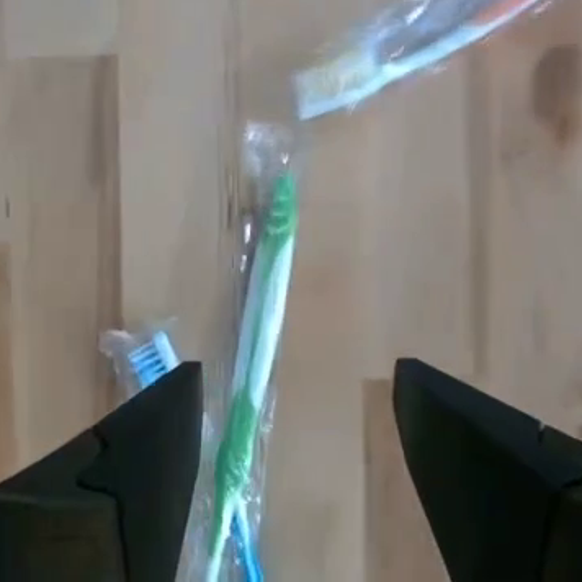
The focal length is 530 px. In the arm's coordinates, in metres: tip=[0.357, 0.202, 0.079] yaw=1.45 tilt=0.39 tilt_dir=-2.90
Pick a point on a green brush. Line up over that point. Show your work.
Green brush: at (260, 347)
Going straight down, the gripper lands at: (320, 338)
Offset right in the picture: about -0.021 m
Offset up in the picture: about -0.003 m
Picture right, in the arm's axes = (cos(yaw), sin(yaw)) = (cos(1.45), sin(1.45)) = (0.121, 0.993)
Picture up, in the arm's axes = (-sin(yaw), cos(yaw)) = (-0.993, 0.121)
Move = offset right * picture right + offset up * picture up = -0.021 * (0.121, 0.993) + (-0.003) * (-0.993, 0.121) = (0.000, -0.021) m
Goal = tip + move = (0.357, 0.202) + (0.000, -0.021) = (0.357, 0.181) m
Length of the move = sqrt(0.000^2 + (-0.021)^2) = 0.021 m
Already lined up (within 0.02 m)? 0.021 >= 0.02, so no
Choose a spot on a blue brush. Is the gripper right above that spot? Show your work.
Blue brush: at (146, 349)
Going straight down, the gripper lands at: (320, 338)
Offset right in the picture: about -0.062 m
Offset up in the picture: about -0.004 m
Picture right, in the arm's axes = (cos(yaw), sin(yaw)) = (cos(1.45), sin(1.45)) = (0.121, 0.993)
Picture up, in the arm's axes = (-sin(yaw), cos(yaw)) = (-0.993, 0.121)
Move = offset right * picture right + offset up * picture up = -0.062 * (0.121, 0.993) + (-0.004) * (-0.993, 0.121) = (-0.004, -0.062) m
Goal = tip + move = (0.357, 0.202) + (-0.004, -0.062) = (0.353, 0.140) m
Length of the move = sqrt((-0.004)^2 + (-0.062)^2) = 0.062 m
Lined up (within 0.02 m)? 0.062 >= 0.02, so no
